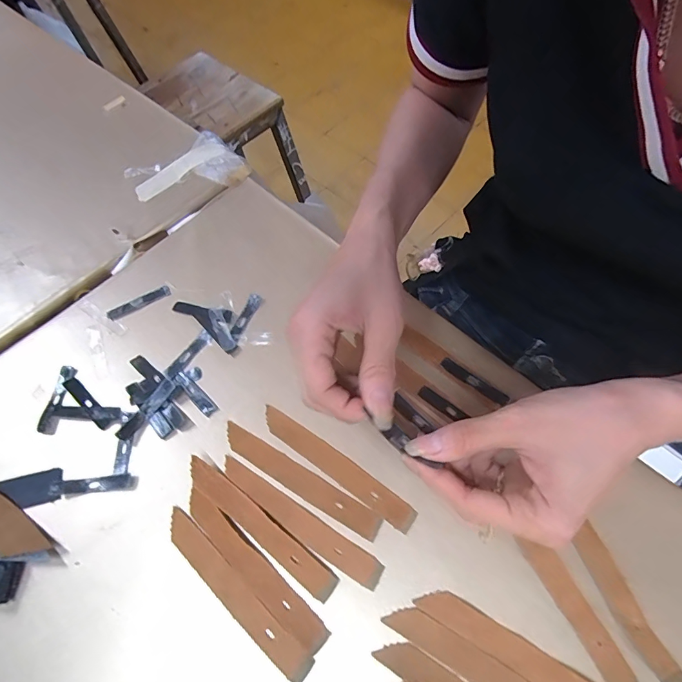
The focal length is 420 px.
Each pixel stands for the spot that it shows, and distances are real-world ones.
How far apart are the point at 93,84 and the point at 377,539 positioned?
63.9 centimetres

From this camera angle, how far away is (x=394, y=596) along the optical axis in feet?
0.823

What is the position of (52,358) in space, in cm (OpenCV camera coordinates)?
(-22.8, 1.4, 32.8)

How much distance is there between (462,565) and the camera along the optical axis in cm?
25.6

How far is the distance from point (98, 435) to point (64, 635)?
12.1 centimetres

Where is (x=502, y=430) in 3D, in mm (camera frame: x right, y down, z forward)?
(82, 46, 212)

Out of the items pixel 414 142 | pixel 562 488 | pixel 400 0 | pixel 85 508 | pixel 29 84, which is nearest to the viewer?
pixel 562 488

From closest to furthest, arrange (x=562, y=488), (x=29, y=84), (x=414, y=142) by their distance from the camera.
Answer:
(x=562, y=488)
(x=414, y=142)
(x=29, y=84)

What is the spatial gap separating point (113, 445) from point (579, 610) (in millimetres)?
319

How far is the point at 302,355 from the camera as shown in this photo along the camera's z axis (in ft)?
0.772

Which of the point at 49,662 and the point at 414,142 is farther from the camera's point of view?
the point at 414,142

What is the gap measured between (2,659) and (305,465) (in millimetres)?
207

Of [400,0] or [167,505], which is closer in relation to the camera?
[167,505]

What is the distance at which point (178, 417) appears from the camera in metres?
0.306

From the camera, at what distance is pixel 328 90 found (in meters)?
1.690

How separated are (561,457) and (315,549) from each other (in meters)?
0.157

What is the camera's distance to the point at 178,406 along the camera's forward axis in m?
0.310

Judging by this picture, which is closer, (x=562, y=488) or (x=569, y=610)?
(x=562, y=488)

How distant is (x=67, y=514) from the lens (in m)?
0.279

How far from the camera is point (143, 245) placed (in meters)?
0.384

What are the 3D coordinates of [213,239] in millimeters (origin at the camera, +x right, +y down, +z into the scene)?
(-119, -95, 386)

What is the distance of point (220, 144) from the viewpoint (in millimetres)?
443

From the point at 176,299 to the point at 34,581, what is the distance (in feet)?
0.706
